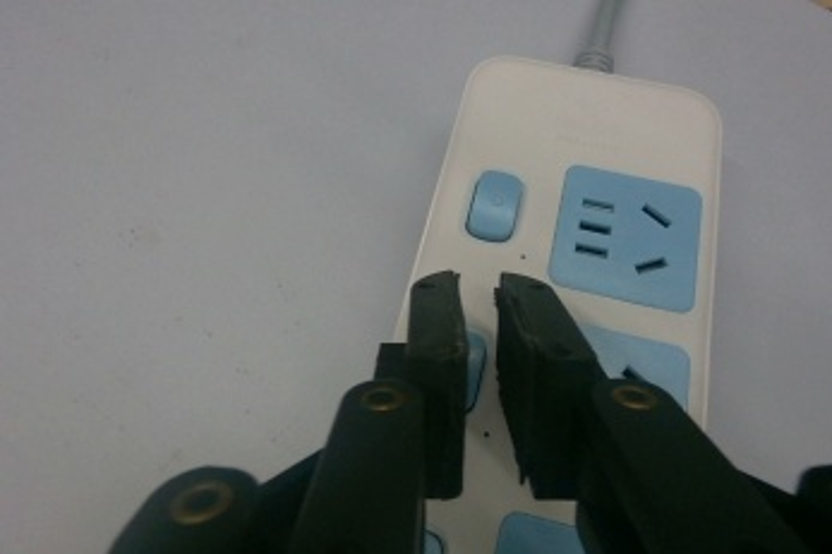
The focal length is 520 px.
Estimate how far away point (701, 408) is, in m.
0.110
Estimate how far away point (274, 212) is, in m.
0.163
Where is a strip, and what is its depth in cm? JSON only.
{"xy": [631, 154], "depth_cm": 13.3}
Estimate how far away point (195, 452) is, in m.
0.136
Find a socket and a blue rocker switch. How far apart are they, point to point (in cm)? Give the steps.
Socket: at (631, 236), depth ≈ 12.4 cm
Blue rocker switch: at (495, 205), depth ≈ 12.7 cm
Difference across the image ≈ 3.3 cm
Depth difference = 12.7 − 12.4 = 0.3 cm
Straight-line distance = √(difference across the image² + depth difference²) = √(3.3² + 0.3²) = 3.3 cm
